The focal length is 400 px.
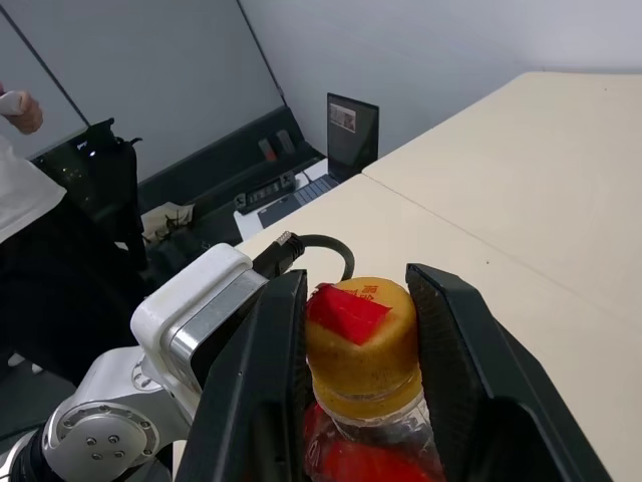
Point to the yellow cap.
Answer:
[361, 331]

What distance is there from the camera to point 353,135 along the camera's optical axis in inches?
35.74

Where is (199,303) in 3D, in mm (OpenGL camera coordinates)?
(-39, -20, -129)

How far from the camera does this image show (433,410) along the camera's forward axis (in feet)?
0.258

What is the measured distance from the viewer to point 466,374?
0.202 feet

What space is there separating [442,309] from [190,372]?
8.3cm

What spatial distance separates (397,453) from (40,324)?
3.253 feet

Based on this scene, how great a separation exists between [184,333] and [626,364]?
30.2cm

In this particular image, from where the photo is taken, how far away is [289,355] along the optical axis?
6.4 cm

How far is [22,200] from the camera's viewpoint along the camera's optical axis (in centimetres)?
81.9

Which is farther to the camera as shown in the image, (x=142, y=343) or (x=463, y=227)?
(x=463, y=227)

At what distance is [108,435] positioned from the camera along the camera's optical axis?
20.4 cm

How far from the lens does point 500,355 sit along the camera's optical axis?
63mm

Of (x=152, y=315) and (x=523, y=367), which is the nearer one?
(x=523, y=367)

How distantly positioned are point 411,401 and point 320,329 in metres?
0.028

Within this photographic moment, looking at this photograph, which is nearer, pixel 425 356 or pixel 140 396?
pixel 425 356

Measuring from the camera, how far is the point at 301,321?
0.074 meters

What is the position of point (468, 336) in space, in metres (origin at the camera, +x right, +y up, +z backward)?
(0.025, -0.016, -0.066)
